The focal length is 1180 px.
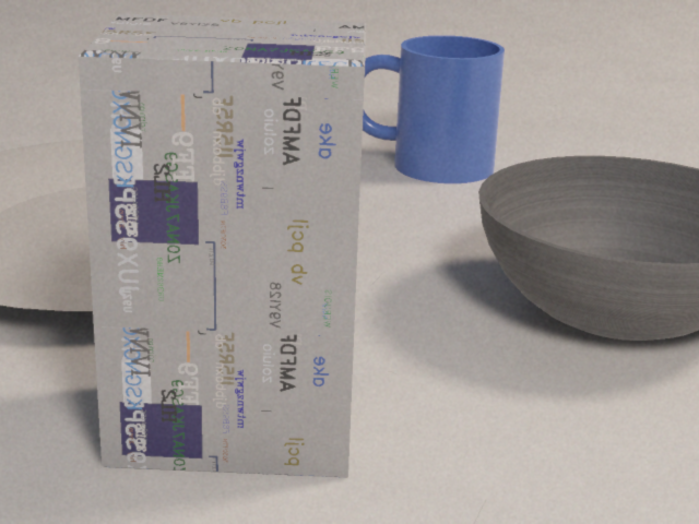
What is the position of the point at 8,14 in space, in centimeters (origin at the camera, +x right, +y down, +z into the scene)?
(-34.6, -25.1, 119.5)

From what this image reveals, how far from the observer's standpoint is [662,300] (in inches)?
20.43

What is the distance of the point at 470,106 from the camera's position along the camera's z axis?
74.8 cm

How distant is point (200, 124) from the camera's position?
0.40 meters

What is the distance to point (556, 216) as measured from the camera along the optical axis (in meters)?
0.64

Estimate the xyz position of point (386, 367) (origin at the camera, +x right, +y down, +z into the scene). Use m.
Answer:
(0.017, 0.048, 0.535)

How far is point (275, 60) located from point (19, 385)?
206 mm

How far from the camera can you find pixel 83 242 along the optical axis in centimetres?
64.6

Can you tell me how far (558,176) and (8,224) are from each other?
30.9cm

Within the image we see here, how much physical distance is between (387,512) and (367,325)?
153 mm

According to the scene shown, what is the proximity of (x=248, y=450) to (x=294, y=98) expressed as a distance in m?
0.14

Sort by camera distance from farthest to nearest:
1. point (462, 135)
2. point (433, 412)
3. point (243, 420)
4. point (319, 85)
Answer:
point (462, 135)
point (433, 412)
point (243, 420)
point (319, 85)

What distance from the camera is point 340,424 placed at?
44.3 centimetres

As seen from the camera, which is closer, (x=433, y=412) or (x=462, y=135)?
(x=433, y=412)

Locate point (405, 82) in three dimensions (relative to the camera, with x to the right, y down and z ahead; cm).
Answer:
(3.6, -11.5, 75.9)

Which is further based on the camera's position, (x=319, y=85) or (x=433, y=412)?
(x=433, y=412)

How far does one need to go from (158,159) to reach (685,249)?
13.03 inches

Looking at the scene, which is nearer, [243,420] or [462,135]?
[243,420]

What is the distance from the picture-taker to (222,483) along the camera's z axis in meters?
0.45

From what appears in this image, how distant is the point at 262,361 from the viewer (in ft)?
1.42

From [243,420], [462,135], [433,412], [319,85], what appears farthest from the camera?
[462,135]

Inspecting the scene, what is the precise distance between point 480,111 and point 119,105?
0.39 m

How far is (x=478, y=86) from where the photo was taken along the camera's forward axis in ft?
2.44
